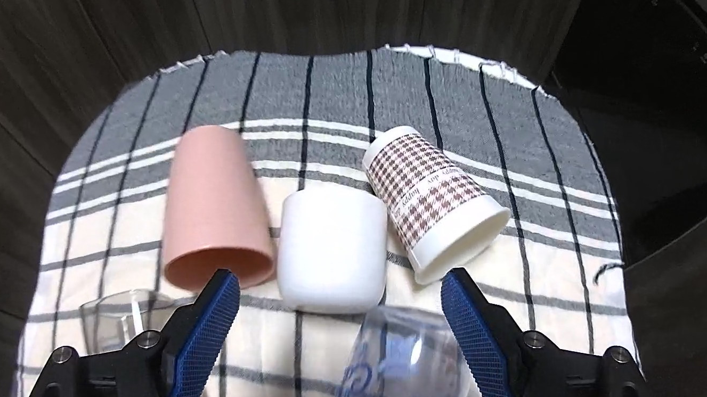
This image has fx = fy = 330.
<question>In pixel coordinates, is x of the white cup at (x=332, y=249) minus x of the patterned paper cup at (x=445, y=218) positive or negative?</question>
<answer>negative</answer>
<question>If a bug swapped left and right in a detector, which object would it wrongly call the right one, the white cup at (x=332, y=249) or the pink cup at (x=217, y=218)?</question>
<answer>the pink cup</answer>
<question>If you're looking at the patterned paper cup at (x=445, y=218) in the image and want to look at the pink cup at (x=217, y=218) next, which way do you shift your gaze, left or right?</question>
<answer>left</answer>
